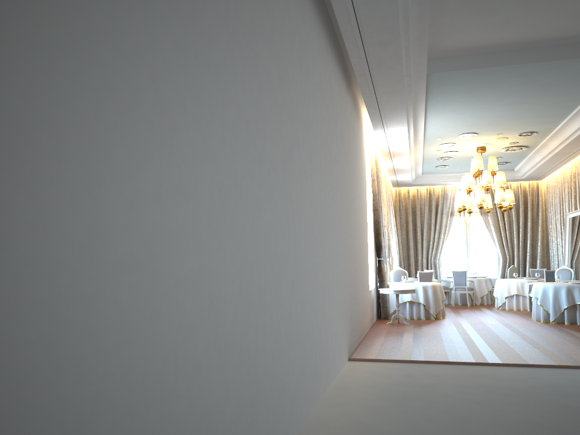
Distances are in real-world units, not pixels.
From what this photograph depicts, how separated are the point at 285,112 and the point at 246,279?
5.40ft

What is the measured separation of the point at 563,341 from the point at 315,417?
582cm

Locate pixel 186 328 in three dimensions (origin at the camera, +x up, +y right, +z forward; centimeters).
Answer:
(-49, -46, 221)

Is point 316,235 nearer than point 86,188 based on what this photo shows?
No

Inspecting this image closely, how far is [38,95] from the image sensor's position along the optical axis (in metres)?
1.39

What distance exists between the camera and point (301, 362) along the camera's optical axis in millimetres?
4323

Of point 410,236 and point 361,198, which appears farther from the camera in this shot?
point 410,236

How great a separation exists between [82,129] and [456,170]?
16000 mm

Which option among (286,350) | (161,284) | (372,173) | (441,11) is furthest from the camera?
(372,173)

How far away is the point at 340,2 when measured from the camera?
527 centimetres

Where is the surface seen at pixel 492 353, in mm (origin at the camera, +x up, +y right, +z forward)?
(-1982, 2946, 7308)

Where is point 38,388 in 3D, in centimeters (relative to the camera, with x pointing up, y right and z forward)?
(-46, -68, 135)

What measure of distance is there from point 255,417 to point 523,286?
1254 cm

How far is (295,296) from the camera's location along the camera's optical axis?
4186mm

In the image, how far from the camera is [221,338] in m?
2.60

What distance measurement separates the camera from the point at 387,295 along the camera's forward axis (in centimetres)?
1211

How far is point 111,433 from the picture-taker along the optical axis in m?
1.66

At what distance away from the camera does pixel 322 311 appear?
5308mm

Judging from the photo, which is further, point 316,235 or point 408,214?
point 408,214

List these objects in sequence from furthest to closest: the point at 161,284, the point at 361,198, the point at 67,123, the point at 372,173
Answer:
1. the point at 372,173
2. the point at 361,198
3. the point at 161,284
4. the point at 67,123

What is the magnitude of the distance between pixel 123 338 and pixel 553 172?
53.7 ft

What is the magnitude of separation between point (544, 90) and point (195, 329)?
8600 mm

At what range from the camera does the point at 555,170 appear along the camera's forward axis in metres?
15.2
